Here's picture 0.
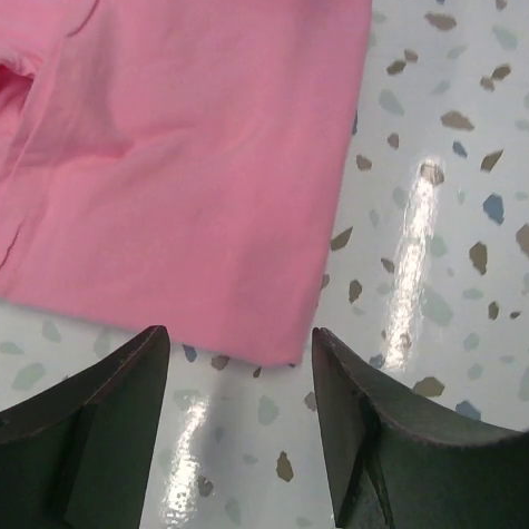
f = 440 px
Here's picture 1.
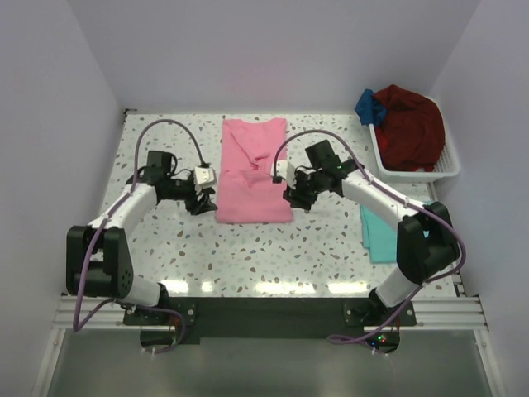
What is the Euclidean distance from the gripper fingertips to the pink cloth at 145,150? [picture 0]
6.7 in.

